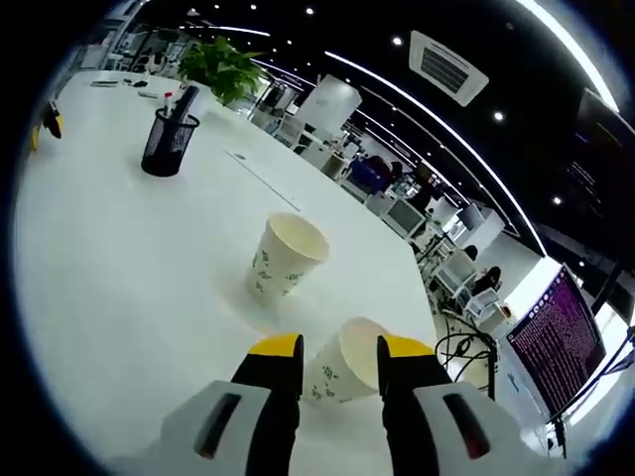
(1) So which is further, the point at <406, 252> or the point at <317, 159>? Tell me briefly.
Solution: The point at <317, 159>, I'd say.
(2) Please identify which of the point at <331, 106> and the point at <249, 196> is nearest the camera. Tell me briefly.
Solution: Closer: the point at <249, 196>
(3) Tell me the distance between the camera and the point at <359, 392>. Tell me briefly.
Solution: Approximately 13.1 cm.
